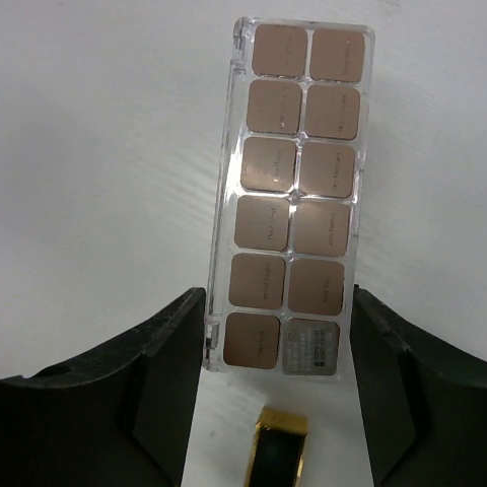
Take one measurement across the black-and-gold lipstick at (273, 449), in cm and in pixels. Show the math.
Actual span ≈ 2.1 cm
Edge pixels: (252, 445), (302, 456)
Span in the image = √((302 - 252)² + (456 - 445)²) = 51 px
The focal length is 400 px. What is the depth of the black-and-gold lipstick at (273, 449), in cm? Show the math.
Distance = focal length × actual span / span in the image = 400 × 2.1 / 51 = 16.5 cm
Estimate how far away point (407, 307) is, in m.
0.186
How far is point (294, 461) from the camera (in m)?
0.164
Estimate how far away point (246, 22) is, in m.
0.143
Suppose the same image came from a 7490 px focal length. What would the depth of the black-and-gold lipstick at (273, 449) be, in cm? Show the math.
Distance = focal length × actual span / span in the image = 7490 × 2.1 / 51 = 308.4 cm
